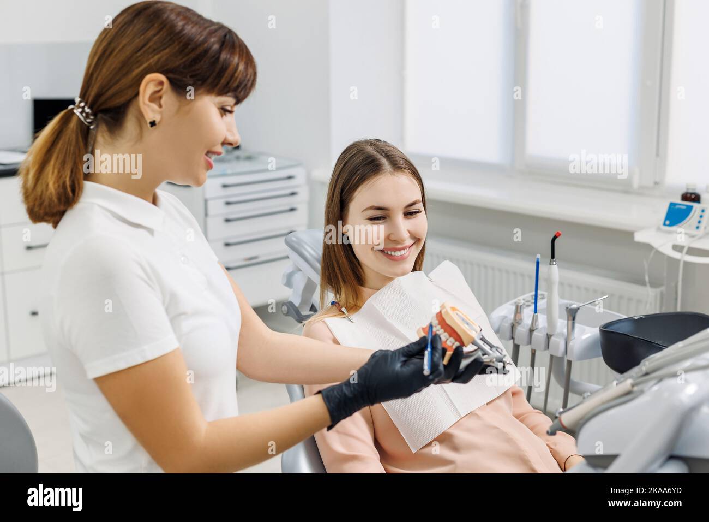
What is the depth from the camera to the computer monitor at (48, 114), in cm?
362.9
